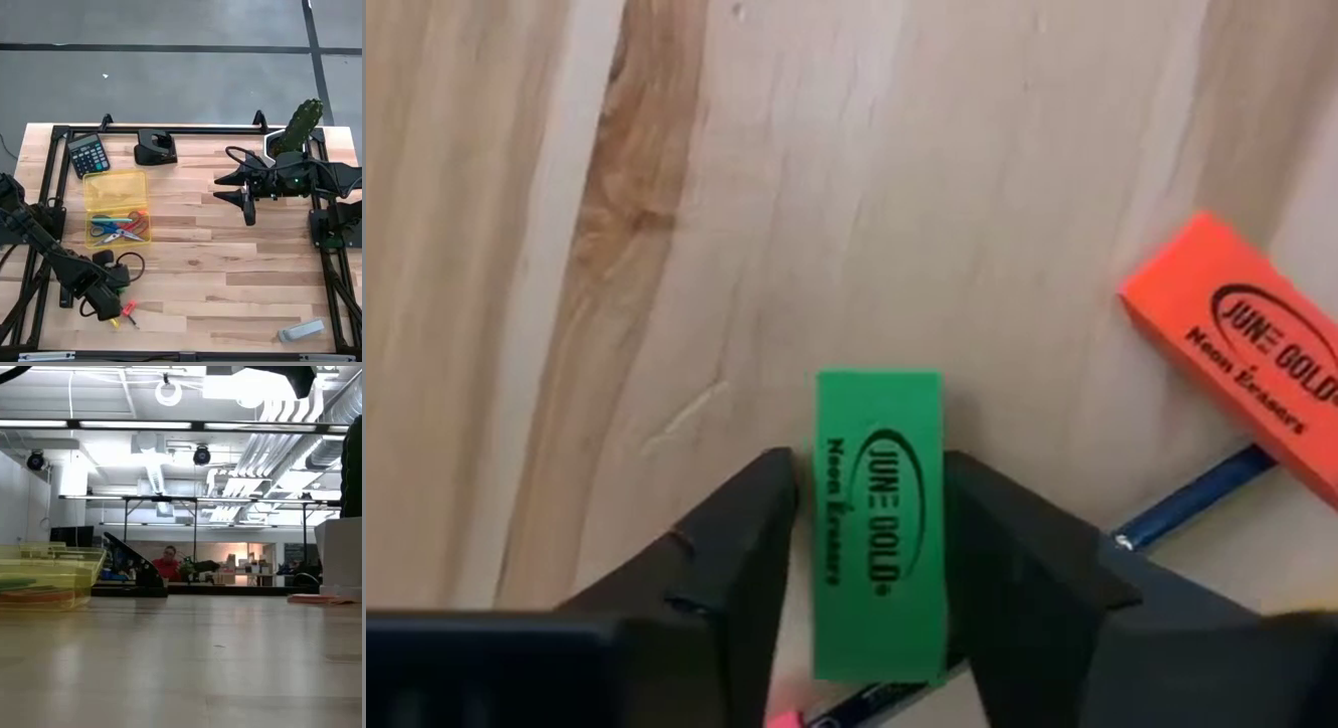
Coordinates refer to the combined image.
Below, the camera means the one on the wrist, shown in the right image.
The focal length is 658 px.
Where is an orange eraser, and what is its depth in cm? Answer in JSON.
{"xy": [1272, 365], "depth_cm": 10.4}
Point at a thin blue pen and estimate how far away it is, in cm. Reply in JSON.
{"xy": [1256, 470], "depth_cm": 11.1}
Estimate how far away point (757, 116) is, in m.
0.110
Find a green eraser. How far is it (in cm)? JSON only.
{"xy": [876, 519], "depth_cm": 9.6}
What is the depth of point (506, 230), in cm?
10.9
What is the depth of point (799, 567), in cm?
11.4
